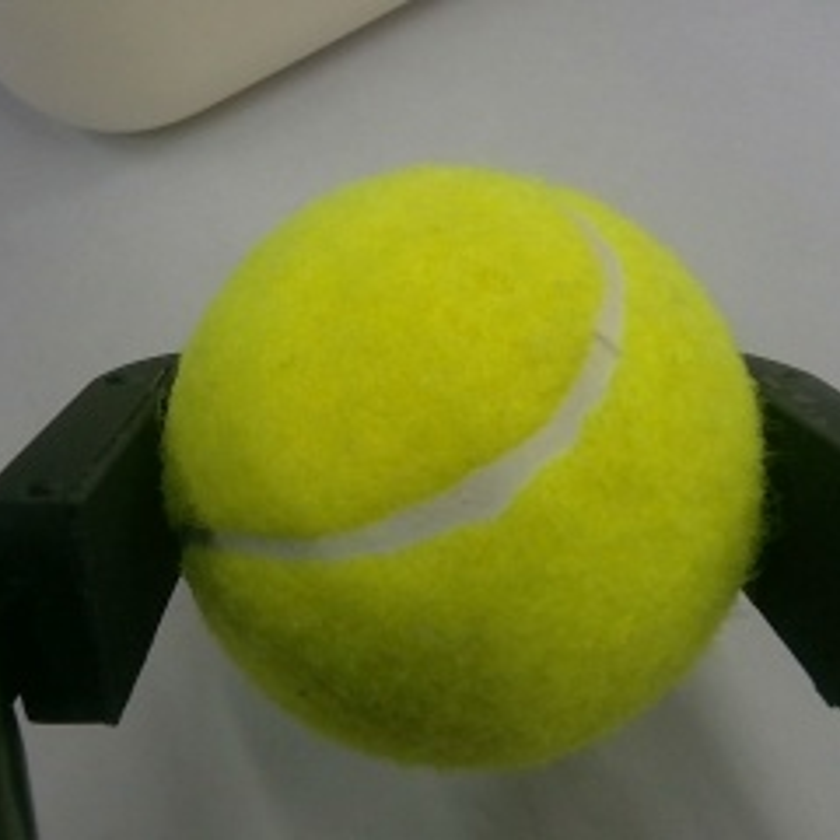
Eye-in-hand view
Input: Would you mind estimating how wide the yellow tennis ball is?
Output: 6.2 cm
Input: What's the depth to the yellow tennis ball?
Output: 6.6 cm
